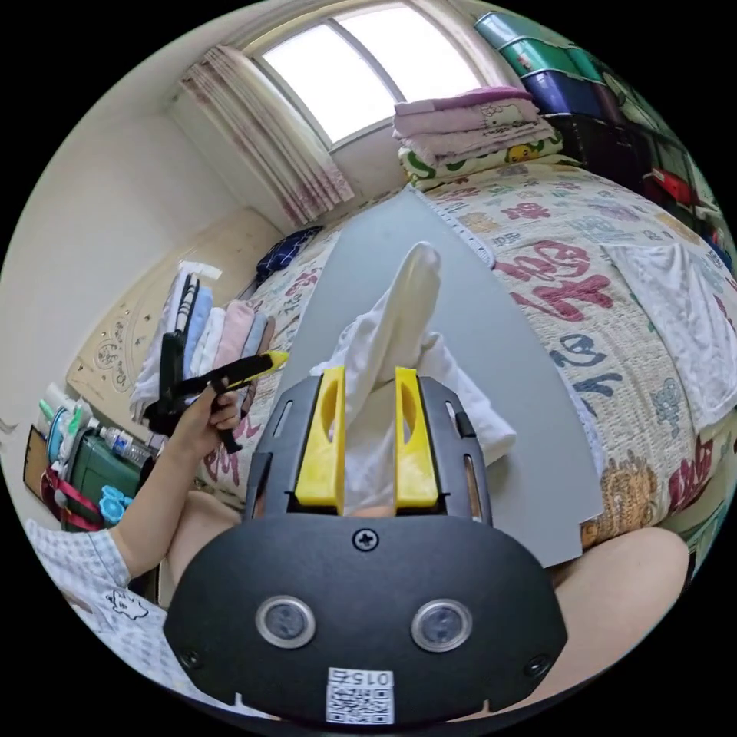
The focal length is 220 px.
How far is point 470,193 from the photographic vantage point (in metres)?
0.66

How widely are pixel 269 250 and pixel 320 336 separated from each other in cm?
181.8

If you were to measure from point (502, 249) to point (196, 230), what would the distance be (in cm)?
206.8

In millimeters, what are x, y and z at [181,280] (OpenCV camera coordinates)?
(-484, -248, 417)

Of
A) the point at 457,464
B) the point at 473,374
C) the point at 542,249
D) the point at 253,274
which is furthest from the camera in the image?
the point at 253,274

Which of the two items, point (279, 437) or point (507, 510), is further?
point (507, 510)

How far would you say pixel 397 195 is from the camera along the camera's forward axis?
118.4 cm

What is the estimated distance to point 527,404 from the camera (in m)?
0.20

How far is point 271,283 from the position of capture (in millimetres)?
1216

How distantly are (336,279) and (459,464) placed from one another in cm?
68.9

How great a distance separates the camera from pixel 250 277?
5.048 feet

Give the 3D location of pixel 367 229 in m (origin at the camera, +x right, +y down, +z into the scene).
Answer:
(0.010, -0.686, 0.891)

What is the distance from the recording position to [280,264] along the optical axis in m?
1.33

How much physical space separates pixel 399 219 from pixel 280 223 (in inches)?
64.84

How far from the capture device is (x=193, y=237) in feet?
3.90

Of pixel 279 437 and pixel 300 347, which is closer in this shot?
pixel 279 437

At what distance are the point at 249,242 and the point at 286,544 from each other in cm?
221.8

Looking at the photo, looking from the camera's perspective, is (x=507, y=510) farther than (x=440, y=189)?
No

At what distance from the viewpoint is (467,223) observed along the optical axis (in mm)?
515

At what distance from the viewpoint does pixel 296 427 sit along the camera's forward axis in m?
0.08

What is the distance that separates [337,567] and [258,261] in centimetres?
210.9

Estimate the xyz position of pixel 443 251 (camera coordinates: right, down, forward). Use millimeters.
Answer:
(190, -300, 460)

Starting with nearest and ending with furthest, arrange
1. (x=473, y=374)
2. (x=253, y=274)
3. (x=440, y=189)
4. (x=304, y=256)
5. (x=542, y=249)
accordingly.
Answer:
(x=473, y=374) < (x=542, y=249) < (x=440, y=189) < (x=304, y=256) < (x=253, y=274)
